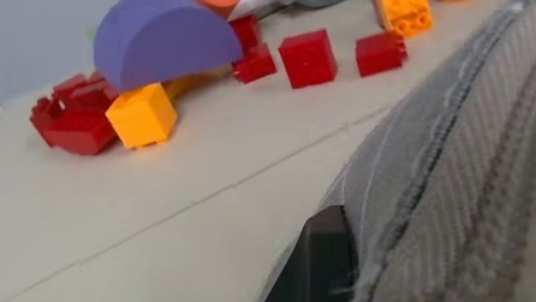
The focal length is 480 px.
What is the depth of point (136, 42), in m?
0.313
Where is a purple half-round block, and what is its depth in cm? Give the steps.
Position in the image: (156, 37)
Edges: (94, 52), (223, 18)
Size in the image = sqrt((223 - 94)^2 + (52 - 18)^2) = 133 px
Actual size: about 9.4 cm
Depth = focal length * actual size / size in the image = 480 * 9.4 / 133 = 33.9 cm
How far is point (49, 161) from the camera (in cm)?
35.7
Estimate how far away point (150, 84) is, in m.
0.331
